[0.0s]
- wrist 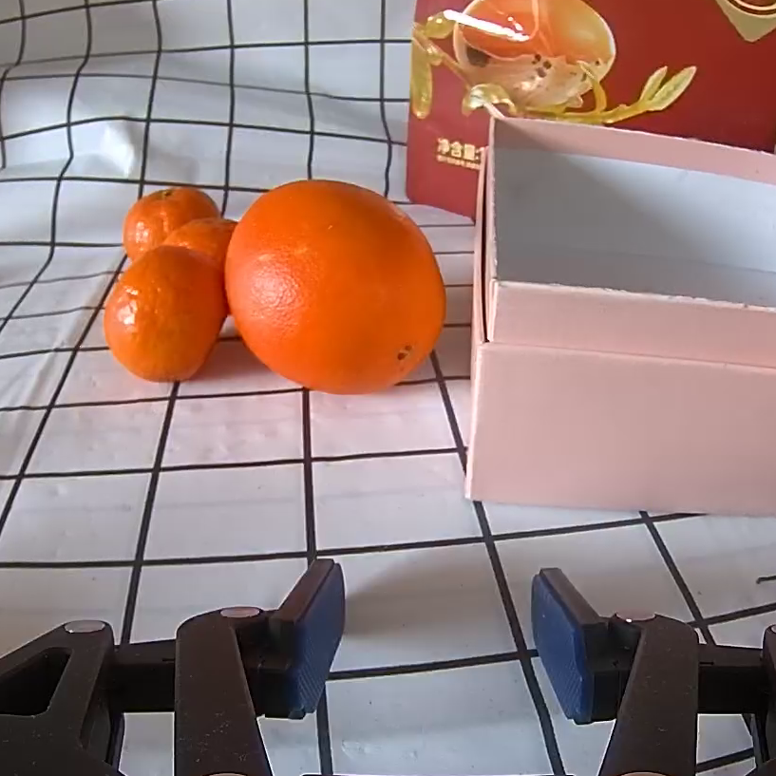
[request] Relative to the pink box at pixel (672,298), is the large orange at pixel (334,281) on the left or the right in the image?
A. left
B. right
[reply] A
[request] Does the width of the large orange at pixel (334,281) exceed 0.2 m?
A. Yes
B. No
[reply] B
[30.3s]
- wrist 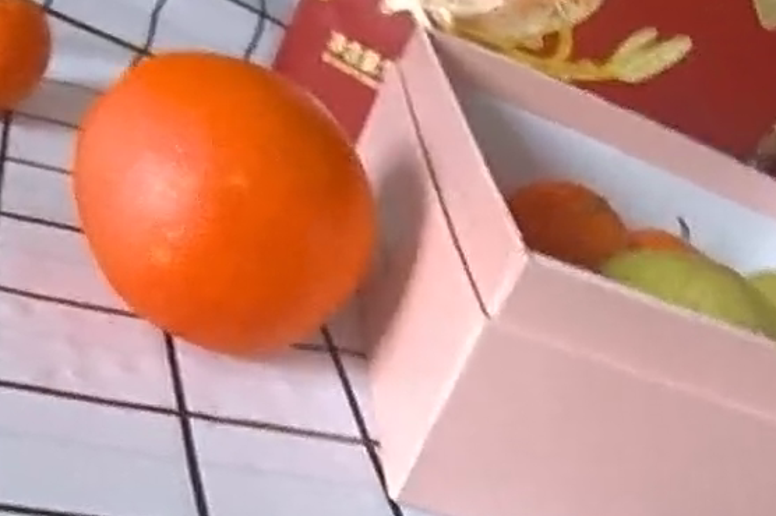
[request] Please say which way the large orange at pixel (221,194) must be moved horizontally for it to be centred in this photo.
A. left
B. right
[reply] B
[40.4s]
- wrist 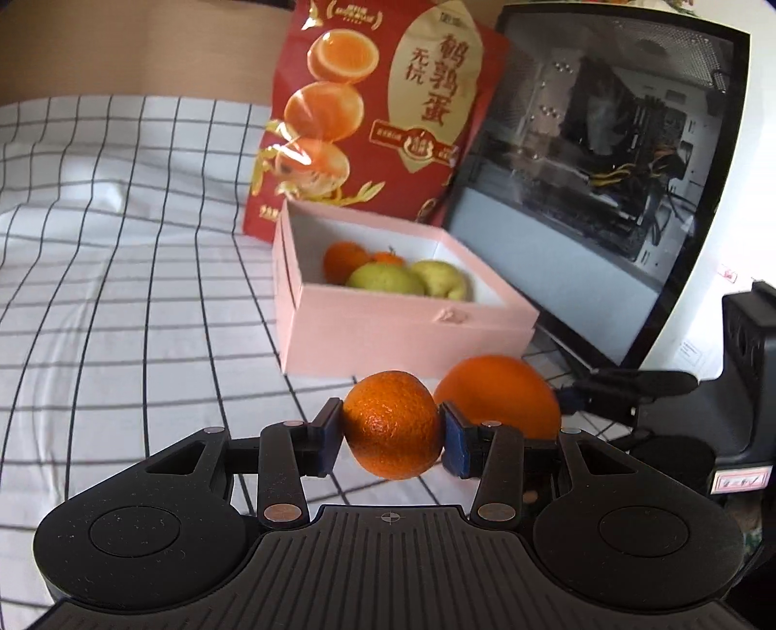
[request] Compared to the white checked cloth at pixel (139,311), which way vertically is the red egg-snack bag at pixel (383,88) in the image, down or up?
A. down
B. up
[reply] B
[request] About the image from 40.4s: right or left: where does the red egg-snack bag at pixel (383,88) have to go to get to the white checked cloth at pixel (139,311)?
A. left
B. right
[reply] A
